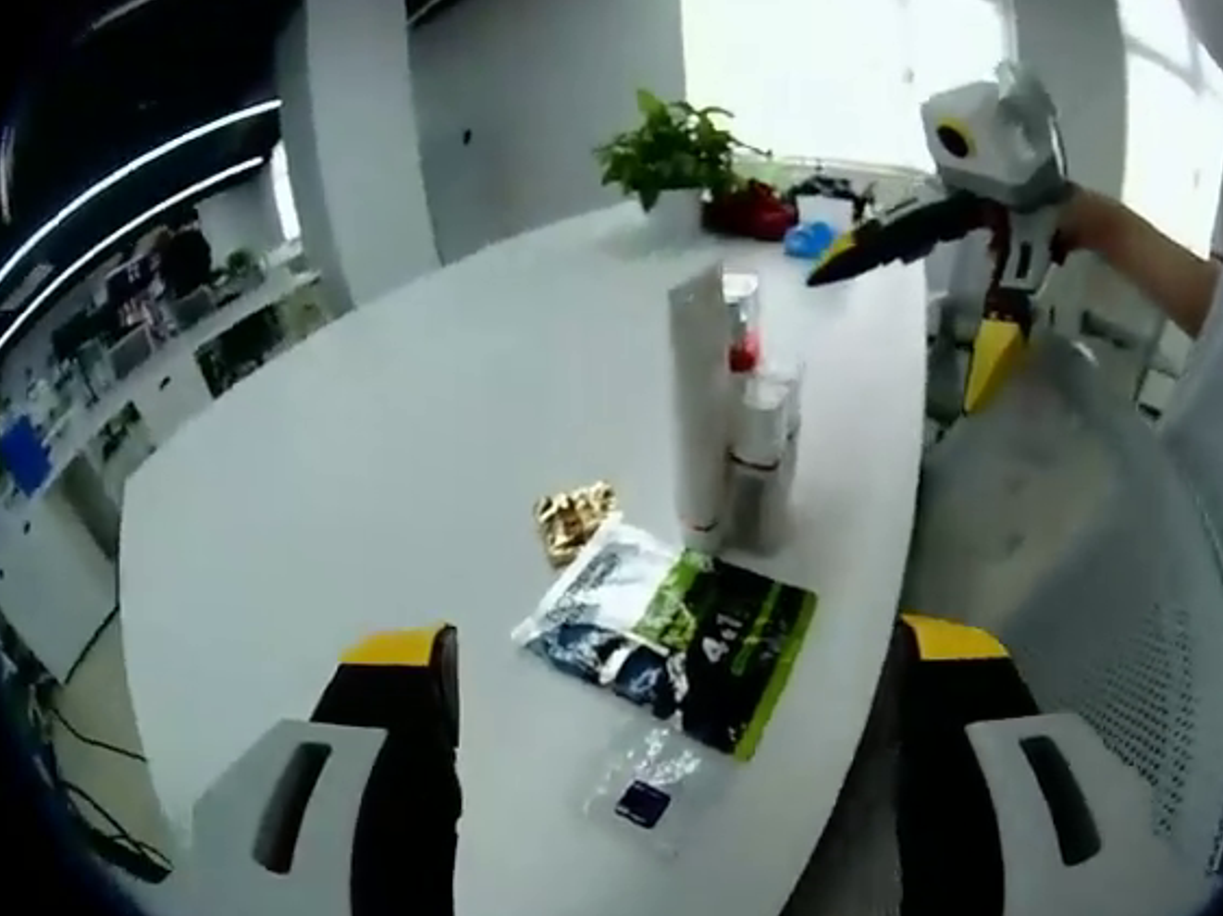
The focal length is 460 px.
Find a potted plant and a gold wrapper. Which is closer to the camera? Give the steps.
Potted plant: pixel (666, 162), depth ≈ 88.6 cm
Gold wrapper: pixel (569, 516), depth ≈ 34.2 cm
Depths: 34.2 < 88.6
Answer: gold wrapper
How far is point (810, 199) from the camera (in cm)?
84.2
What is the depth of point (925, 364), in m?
0.499
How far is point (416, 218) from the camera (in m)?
2.397
